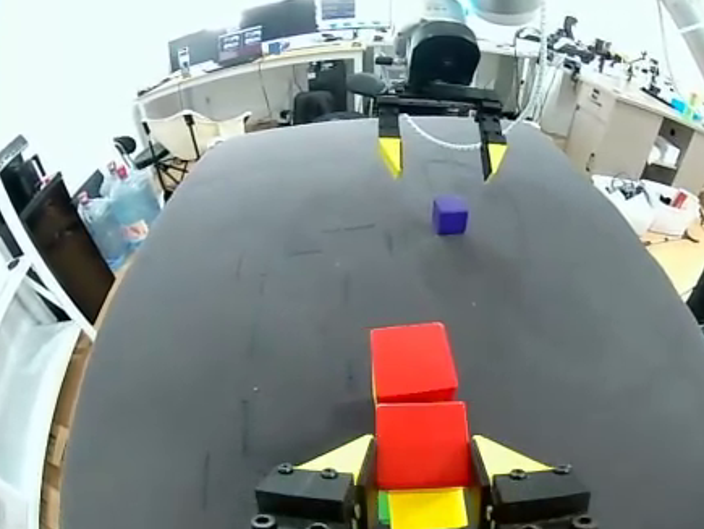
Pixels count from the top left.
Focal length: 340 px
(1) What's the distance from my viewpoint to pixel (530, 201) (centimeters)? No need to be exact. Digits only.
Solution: 40
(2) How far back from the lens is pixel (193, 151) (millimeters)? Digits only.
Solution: 1696
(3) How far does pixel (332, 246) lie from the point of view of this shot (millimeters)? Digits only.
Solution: 362
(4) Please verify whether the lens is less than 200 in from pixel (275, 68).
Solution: Yes.
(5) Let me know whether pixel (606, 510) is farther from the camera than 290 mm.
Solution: No.
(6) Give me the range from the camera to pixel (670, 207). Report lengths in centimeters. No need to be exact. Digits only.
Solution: 135
